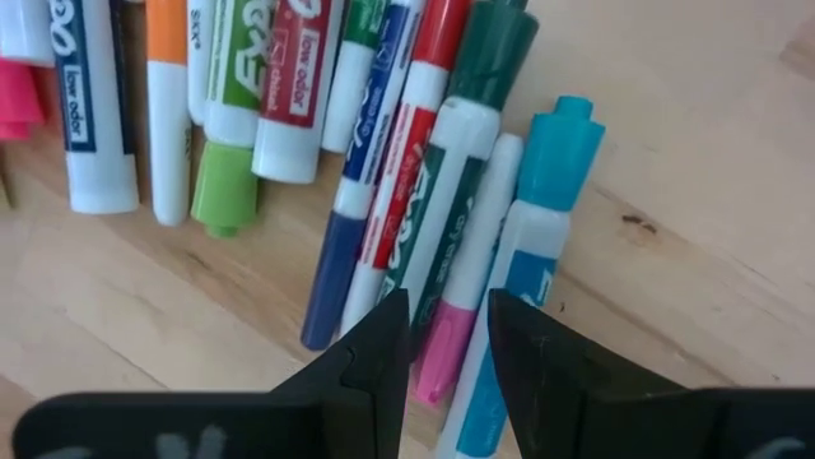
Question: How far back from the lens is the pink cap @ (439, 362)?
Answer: The depth is 124 mm.

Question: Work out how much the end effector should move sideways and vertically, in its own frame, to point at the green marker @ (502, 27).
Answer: You'd move 13 mm right and 67 mm up.

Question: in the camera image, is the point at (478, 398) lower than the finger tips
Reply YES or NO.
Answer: YES.

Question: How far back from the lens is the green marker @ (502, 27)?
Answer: The depth is 103 mm.

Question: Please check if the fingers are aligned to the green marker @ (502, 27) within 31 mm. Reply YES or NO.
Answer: NO

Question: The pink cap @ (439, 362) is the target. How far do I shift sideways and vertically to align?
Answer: It needs 1 mm left and 25 mm down.

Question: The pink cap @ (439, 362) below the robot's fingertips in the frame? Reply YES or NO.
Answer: YES.

